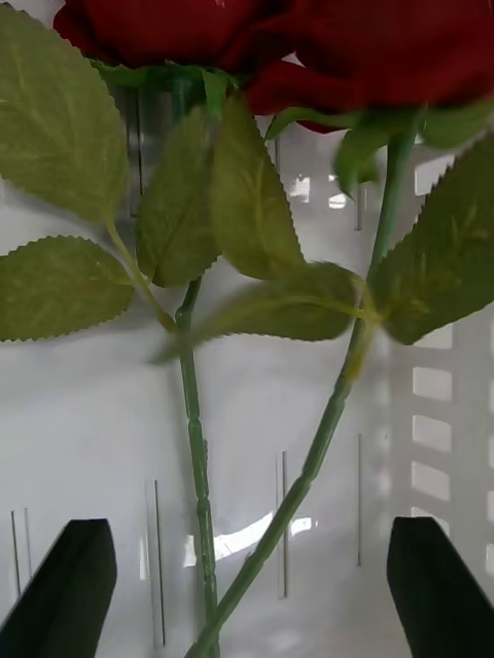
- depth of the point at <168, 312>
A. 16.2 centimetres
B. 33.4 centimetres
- A.
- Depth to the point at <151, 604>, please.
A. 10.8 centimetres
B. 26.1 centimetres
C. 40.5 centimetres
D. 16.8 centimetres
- D.
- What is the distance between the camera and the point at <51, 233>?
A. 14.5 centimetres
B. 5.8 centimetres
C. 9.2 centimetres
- A.
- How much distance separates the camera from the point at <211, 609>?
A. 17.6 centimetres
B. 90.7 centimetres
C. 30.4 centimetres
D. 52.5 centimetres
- A.
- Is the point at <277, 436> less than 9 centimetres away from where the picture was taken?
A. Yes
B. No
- B.
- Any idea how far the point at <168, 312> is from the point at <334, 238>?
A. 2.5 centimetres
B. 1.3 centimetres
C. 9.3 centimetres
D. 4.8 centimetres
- C.
